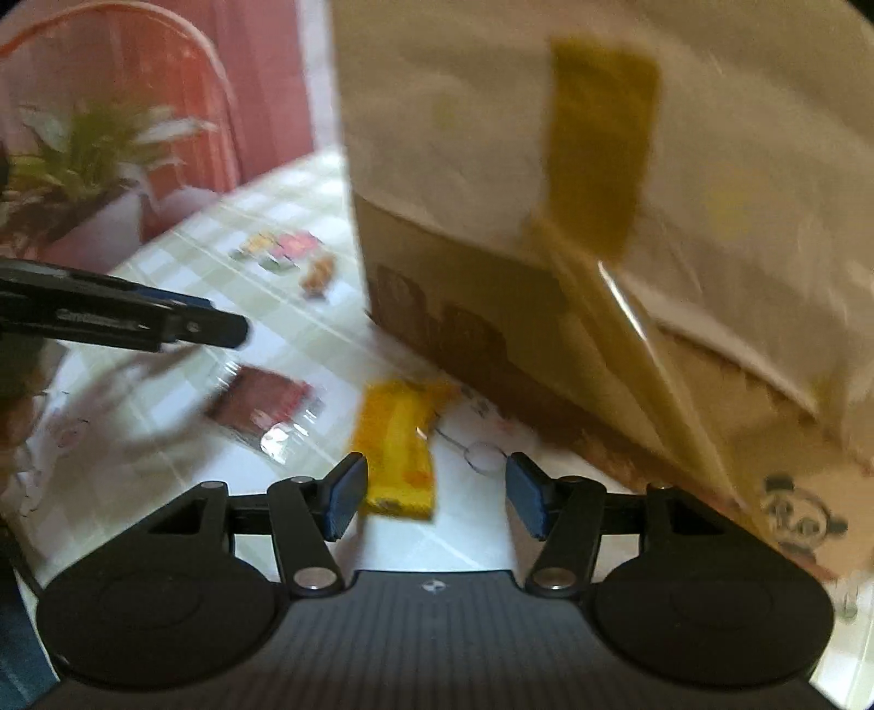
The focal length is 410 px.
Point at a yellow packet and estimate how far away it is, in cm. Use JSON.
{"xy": [399, 413], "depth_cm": 19.0}
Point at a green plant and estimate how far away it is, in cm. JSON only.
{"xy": [119, 164], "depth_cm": 30.4}
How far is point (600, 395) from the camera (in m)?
0.14
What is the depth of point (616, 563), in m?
0.13
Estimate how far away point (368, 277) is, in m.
0.21
